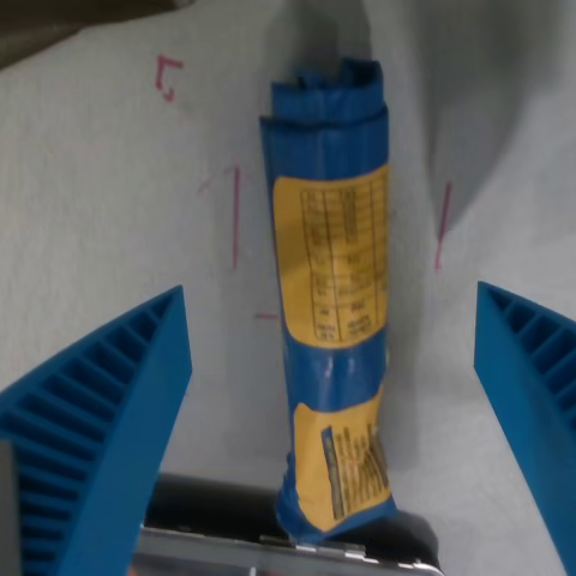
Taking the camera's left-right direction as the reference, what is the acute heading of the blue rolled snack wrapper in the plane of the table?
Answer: Approximately 85 deg.
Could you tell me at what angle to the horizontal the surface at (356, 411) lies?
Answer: Approximately 20 deg.
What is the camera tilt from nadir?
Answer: Approximately 25 deg.
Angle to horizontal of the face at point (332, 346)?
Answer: Approximately 5 deg.
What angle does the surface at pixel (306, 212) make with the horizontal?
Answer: Approximately 31 deg.
